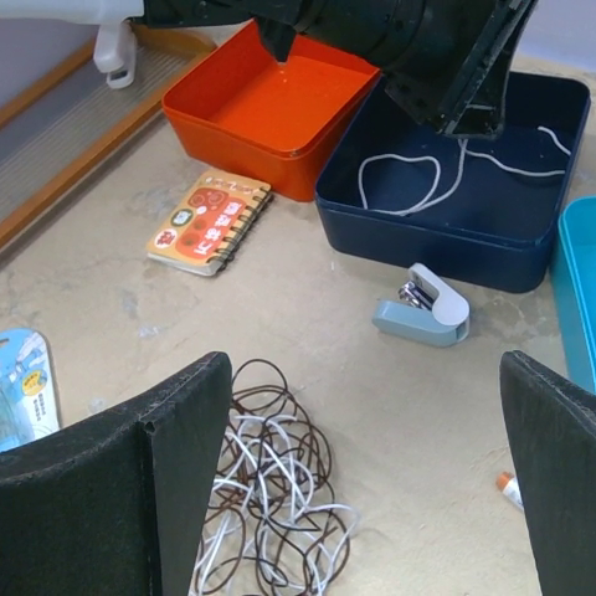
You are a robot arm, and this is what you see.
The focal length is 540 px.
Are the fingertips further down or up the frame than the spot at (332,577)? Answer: up
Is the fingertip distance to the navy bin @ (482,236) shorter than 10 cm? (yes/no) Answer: no
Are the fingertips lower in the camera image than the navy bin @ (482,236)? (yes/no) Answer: yes
